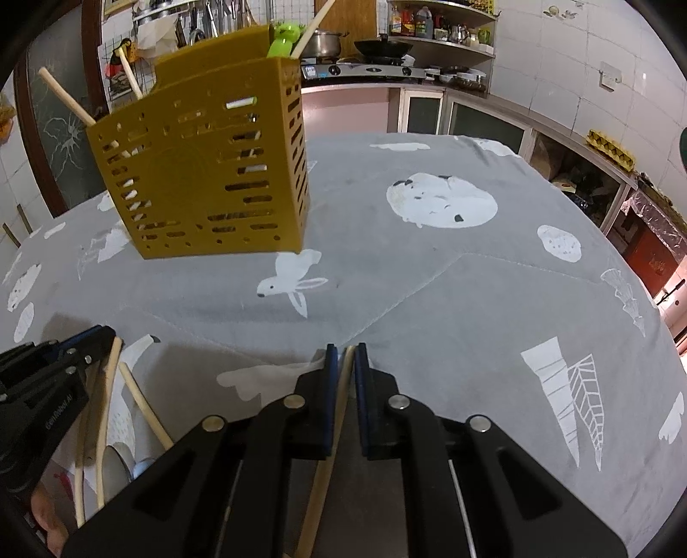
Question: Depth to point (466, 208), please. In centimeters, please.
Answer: 21.5 cm from the camera.

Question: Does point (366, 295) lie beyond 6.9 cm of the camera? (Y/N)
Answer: Y.

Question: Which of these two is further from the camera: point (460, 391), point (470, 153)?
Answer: Farther: point (470, 153)

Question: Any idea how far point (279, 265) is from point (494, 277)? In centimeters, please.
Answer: Somewhere around 14.7 cm.

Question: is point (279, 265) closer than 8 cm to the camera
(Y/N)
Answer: N.

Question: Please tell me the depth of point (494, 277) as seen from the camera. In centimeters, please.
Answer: Roughly 16.1 cm.

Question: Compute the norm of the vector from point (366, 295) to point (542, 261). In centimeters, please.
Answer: Roughly 15.2 cm.

